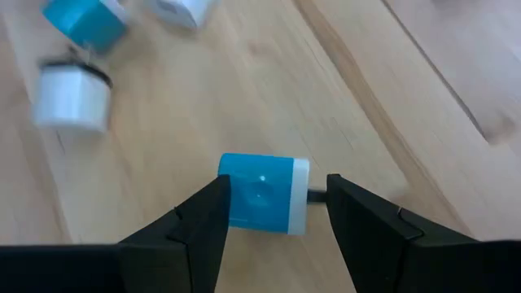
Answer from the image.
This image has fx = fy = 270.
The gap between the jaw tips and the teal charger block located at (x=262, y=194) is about 10 mm.
